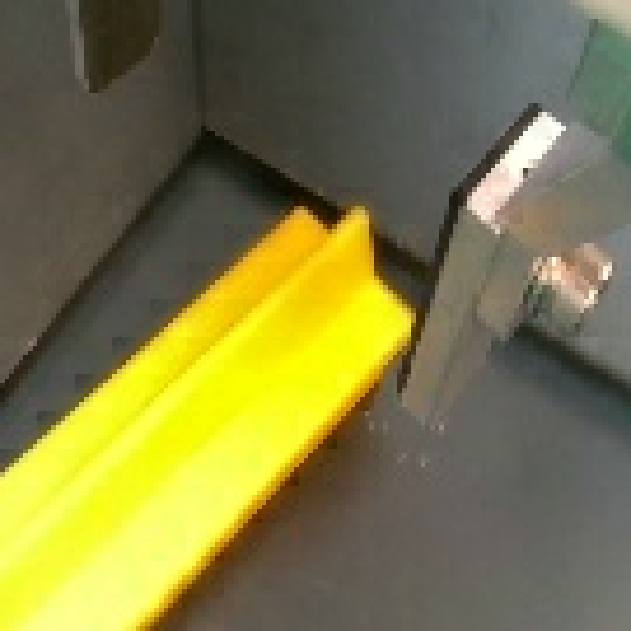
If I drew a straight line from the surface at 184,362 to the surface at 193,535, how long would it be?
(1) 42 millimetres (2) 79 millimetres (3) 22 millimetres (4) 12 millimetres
1
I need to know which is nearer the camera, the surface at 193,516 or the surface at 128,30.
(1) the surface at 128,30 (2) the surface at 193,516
1
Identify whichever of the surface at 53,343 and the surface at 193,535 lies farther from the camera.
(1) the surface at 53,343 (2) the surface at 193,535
1
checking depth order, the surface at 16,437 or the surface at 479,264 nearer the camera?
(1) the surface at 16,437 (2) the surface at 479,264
2
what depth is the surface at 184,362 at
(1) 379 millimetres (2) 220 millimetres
2
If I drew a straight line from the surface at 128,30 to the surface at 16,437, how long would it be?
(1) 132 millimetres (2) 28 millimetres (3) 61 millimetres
1
